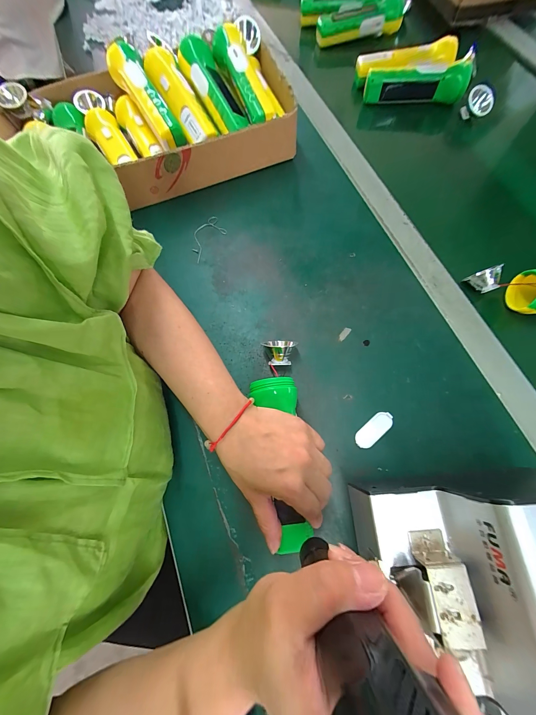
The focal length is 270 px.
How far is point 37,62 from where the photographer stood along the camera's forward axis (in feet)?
2.43

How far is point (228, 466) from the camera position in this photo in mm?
236

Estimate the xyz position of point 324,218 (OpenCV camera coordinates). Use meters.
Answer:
(0.087, -0.213, 0.412)

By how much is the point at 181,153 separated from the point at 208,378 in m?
0.34

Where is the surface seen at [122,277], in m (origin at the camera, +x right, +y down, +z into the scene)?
(-0.120, -0.067, 0.224)

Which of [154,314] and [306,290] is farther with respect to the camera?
[306,290]

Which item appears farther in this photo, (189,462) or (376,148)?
(376,148)

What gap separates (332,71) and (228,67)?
1.352 ft

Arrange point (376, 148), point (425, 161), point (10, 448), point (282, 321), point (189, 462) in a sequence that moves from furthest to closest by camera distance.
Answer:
point (425, 161)
point (376, 148)
point (282, 321)
point (189, 462)
point (10, 448)

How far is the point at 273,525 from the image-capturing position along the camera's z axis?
243 millimetres

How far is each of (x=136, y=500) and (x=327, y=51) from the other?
0.94 metres

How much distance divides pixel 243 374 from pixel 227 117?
382 mm

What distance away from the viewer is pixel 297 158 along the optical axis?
0.46 metres

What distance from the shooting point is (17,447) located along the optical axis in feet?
0.56

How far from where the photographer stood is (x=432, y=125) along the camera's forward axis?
0.56m

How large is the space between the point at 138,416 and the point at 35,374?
92mm

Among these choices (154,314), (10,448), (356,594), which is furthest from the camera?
(154,314)

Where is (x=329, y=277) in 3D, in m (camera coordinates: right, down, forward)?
(0.087, -0.113, 0.381)

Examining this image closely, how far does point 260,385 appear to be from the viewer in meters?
0.28

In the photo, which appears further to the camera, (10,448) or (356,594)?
(10,448)

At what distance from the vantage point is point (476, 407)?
0.32m

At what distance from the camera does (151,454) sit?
0.825ft

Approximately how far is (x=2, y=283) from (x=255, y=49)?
62.7 centimetres
